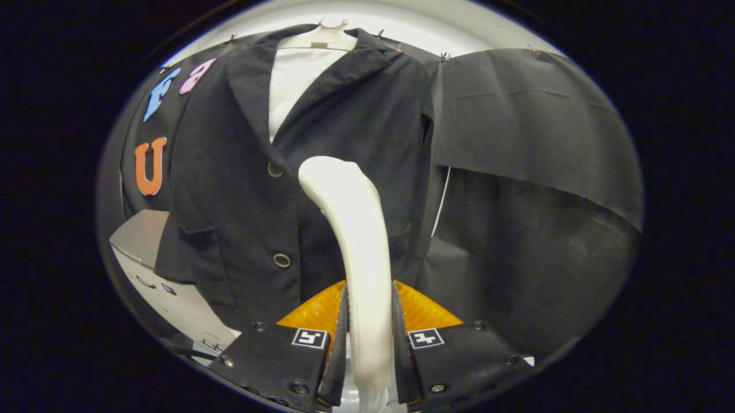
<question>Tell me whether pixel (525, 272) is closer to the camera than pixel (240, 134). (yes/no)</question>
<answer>No.</answer>
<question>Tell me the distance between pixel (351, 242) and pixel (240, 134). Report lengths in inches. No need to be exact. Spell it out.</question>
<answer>Seven inches.</answer>
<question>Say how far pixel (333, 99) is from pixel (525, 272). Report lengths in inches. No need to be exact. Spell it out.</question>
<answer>Twenty-five inches.</answer>
